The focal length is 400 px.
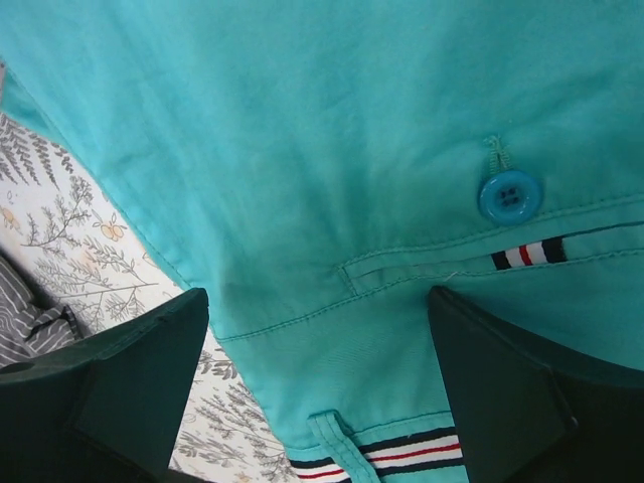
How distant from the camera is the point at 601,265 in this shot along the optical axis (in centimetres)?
11.3

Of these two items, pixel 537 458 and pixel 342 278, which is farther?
pixel 342 278

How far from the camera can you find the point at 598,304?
0.117m

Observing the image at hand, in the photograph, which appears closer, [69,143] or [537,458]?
[537,458]

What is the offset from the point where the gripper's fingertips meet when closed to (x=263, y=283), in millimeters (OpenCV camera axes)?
(-21, -5, 2)

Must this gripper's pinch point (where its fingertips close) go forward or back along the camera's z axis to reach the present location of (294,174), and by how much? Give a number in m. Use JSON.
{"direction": "back", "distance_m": 0.020}

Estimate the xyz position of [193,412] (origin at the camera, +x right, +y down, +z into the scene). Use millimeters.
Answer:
(-99, 127, 301)

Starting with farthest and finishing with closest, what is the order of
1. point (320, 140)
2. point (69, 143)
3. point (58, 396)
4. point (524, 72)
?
point (69, 143) → point (320, 140) → point (524, 72) → point (58, 396)

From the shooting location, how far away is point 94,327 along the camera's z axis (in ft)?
1.003

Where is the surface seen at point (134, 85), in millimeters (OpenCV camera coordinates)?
(-65, -55, 135)

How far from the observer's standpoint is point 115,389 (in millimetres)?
83

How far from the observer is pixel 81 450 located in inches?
2.84

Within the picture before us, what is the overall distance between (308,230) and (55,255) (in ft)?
0.759

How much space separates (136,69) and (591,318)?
0.167 meters

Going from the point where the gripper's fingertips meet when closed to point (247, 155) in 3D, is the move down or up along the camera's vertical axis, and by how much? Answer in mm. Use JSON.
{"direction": "up", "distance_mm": 49}

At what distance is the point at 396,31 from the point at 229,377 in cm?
22.2

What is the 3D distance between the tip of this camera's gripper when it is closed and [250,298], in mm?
28

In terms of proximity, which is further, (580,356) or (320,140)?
(320,140)

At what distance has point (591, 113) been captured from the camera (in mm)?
102

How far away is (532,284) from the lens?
0.398ft

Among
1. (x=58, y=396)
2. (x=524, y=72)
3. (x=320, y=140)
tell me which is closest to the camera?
(x=58, y=396)

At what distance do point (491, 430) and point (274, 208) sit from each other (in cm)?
9.1

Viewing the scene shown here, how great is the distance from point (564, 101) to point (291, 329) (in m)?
0.117

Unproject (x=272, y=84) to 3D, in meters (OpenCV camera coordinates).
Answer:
(-0.015, -0.049, 0.118)

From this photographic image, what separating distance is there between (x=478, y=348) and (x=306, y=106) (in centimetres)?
8.5

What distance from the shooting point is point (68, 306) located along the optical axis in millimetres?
307

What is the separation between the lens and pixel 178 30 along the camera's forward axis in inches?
4.73
